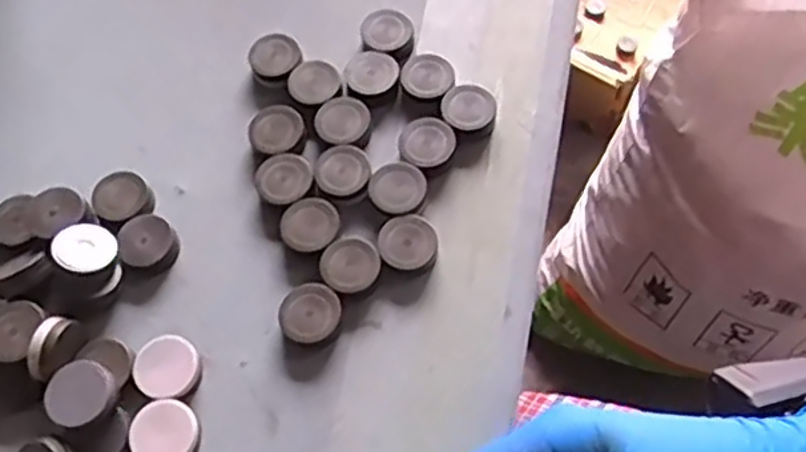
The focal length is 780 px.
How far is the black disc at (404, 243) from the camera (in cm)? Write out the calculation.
Edges: (376, 243), (438, 243)
Actual size ≈ 3.4 cm
Size in pixels = 438 − 376 = 62 px
Depth = focal length × actual size / size in pixels = 780 × 3.4 / 62 = 42.8 cm
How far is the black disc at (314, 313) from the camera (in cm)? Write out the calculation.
Edges: (278, 313), (341, 313)
Actual size ≈ 3.4 cm
Size in pixels = 341 − 278 = 63 px
Depth = focal length × actual size / size in pixels = 780 × 3.4 / 63 = 42.1 cm
